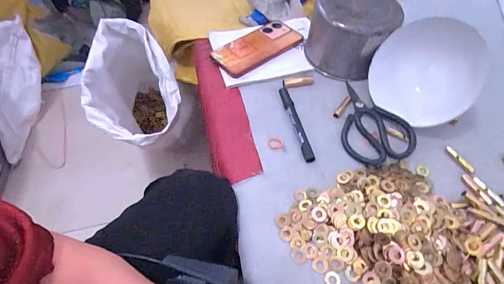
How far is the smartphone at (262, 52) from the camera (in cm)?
55.7
